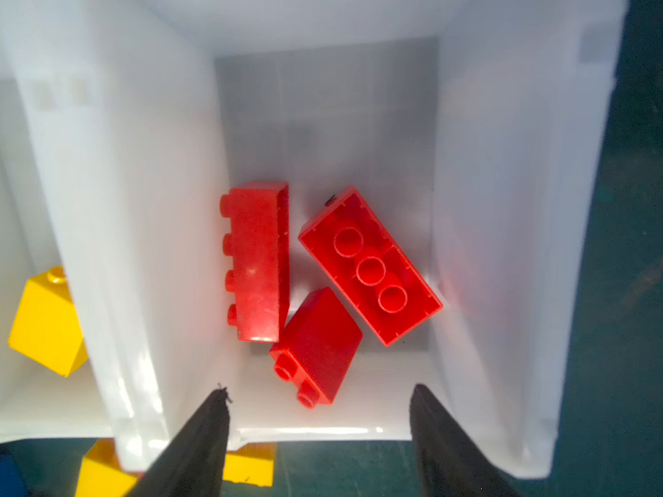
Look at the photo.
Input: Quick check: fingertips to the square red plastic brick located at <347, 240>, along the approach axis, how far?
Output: Around 5.1 centimetres forward.
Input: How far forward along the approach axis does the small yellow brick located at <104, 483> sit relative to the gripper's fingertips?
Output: 3.0 centimetres more.
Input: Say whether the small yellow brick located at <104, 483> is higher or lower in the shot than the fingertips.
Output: The small yellow brick located at <104, 483> is lower in the shot.
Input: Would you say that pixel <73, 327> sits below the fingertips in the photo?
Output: No.
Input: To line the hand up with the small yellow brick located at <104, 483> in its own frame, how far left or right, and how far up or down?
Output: The gripper should go 11.6 centimetres left and 10.2 centimetres down.
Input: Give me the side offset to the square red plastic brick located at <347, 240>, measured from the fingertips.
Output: Something like 1.7 centimetres right.
